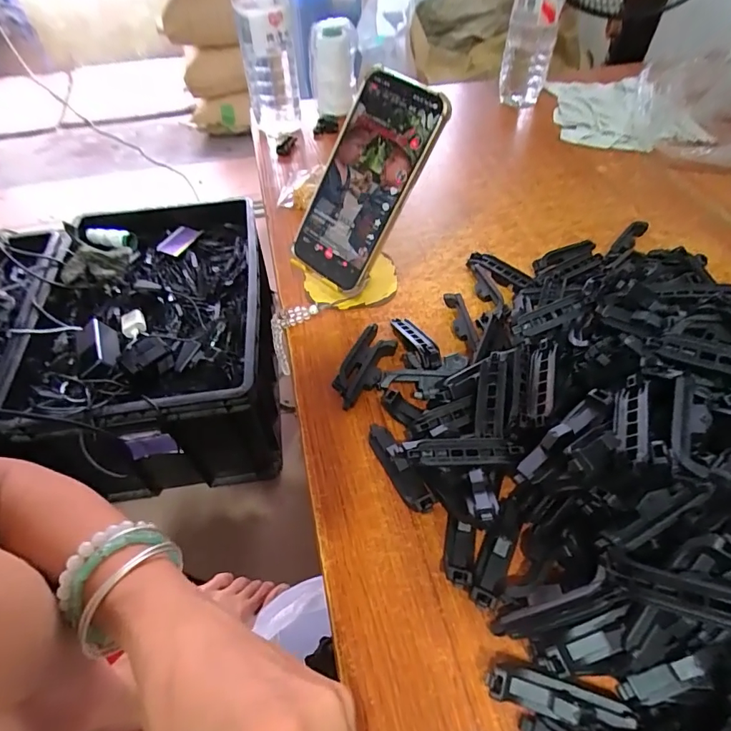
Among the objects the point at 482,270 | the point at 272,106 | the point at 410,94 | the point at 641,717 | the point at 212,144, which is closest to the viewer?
the point at 641,717

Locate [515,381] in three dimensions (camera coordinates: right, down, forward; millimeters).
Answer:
(107, 12, 324)

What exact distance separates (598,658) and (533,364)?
0.600ft

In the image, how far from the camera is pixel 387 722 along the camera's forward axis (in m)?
0.233

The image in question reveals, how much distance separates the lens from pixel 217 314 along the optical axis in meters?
0.911

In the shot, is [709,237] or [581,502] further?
[709,237]

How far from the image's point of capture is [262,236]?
145.6 centimetres

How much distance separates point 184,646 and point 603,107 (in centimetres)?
80.9

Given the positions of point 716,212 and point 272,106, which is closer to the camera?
point 716,212

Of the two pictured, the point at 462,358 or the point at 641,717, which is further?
the point at 462,358

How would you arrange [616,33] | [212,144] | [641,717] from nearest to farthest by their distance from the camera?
[641,717], [616,33], [212,144]

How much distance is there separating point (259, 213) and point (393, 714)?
1.509 metres

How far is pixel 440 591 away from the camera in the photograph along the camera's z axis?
0.894 ft

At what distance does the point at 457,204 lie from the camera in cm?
54.4

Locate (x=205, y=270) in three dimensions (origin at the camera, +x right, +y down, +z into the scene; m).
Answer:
(-0.355, -0.212, 1.006)

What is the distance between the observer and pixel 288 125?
0.656 metres

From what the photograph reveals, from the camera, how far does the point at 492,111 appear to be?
73.1cm

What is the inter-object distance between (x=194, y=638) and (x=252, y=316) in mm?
673

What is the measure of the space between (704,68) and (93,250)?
116.1 centimetres

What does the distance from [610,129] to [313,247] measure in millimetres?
519

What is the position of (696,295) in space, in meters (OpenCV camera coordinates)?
(0.251, -0.053, 0.343)

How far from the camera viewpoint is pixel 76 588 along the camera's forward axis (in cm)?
23.0

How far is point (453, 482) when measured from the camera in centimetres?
29.5
